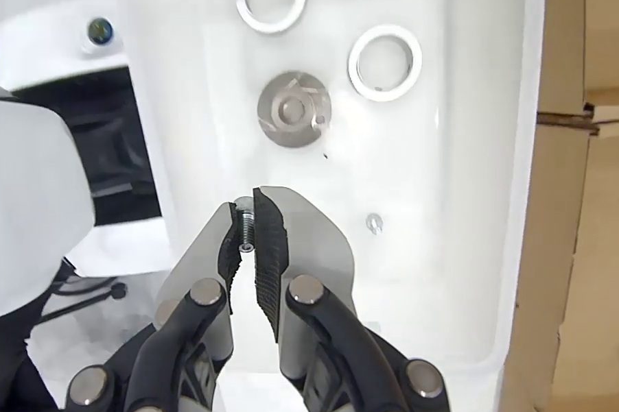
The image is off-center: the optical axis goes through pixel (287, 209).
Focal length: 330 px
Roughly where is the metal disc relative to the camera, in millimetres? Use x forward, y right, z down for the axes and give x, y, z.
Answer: (236, 16, -76)
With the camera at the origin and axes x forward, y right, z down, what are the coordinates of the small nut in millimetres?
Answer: (268, 84, 7)
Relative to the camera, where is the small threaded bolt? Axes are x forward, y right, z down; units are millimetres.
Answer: (125, -11, 6)
